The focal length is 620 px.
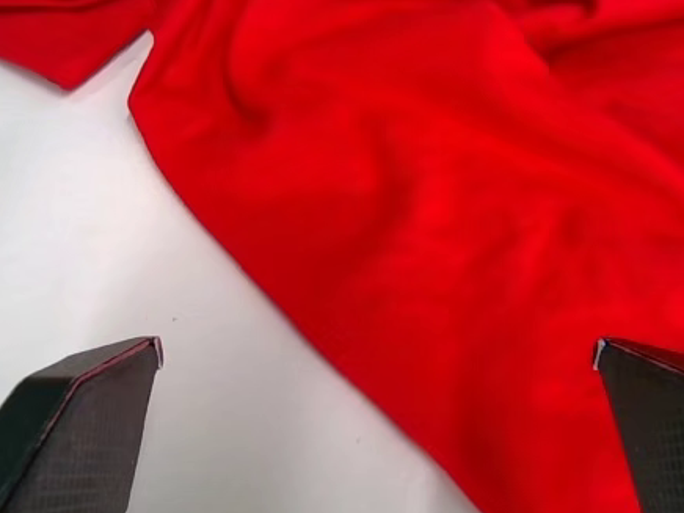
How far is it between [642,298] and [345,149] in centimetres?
9.1

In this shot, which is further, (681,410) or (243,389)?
(243,389)

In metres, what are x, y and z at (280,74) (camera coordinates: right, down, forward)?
(-0.020, -0.057, 0.198)

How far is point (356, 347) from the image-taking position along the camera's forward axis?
15.2cm

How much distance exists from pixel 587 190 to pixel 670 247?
0.089ft

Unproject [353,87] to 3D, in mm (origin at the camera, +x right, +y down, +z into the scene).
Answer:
(4, -52, 194)

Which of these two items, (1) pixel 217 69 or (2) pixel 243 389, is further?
(1) pixel 217 69

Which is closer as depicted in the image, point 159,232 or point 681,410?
point 681,410

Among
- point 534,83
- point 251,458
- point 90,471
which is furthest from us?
point 534,83

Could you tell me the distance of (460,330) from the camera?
0.504 ft

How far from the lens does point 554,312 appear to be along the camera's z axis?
157mm

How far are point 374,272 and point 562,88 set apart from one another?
0.284 ft

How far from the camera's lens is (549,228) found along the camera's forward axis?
170 millimetres

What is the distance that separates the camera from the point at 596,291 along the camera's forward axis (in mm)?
161

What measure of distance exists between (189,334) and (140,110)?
0.077m

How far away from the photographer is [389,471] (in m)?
0.138

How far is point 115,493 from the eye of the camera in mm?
83

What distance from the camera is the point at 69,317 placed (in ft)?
0.519

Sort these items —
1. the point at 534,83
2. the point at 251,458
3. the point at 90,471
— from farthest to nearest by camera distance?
the point at 534,83
the point at 251,458
the point at 90,471

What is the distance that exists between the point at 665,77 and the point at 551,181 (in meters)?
0.061

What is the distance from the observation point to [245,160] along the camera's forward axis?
0.181m

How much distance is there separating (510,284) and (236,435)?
0.079m

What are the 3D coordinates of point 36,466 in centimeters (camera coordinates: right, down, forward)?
(-3.1, 2.1, 6.2)
